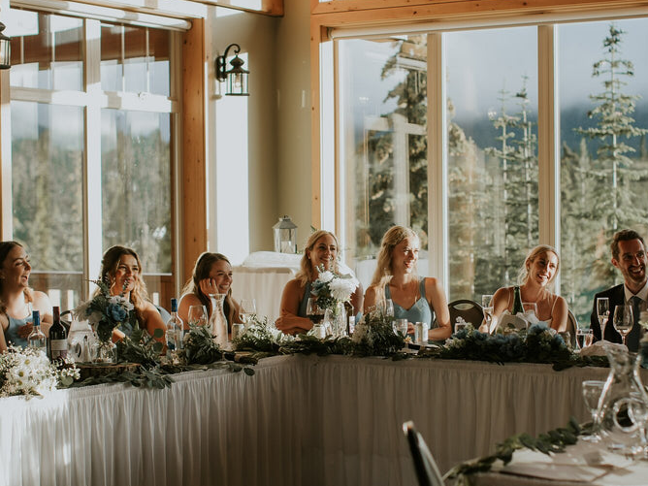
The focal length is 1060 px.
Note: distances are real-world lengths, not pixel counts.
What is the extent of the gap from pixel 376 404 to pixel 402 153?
12.2ft

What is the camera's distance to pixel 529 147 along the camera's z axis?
27.2 feet

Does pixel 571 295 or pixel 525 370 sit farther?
pixel 571 295

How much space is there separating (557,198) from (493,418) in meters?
3.47

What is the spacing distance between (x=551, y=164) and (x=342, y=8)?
2.20m

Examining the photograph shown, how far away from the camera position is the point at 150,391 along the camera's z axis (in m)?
4.83

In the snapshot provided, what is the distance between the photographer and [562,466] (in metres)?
2.84

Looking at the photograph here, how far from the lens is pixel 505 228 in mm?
8375

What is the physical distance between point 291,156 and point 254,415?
13.5 feet

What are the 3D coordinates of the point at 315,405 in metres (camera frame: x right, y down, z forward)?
(-0.04, 0.87, 5.70)

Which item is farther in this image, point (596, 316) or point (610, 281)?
point (610, 281)

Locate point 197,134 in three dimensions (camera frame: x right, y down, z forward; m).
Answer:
(-1.02, -0.88, 8.61)

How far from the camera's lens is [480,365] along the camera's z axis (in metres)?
5.14

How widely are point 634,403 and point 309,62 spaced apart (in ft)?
21.3

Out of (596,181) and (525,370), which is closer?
(525,370)

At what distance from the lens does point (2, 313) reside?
562 centimetres

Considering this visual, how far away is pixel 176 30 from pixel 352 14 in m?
1.45

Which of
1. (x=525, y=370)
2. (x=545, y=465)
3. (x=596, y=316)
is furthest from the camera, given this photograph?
(x=596, y=316)

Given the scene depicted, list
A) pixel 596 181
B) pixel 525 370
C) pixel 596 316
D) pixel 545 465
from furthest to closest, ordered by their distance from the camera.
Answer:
pixel 596 181 → pixel 596 316 → pixel 525 370 → pixel 545 465

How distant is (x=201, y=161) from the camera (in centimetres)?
859

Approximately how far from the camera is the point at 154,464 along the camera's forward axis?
4.87 meters

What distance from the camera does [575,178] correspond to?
8138 millimetres

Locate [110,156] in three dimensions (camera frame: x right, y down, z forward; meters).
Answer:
(-1.63, -0.66, 8.19)
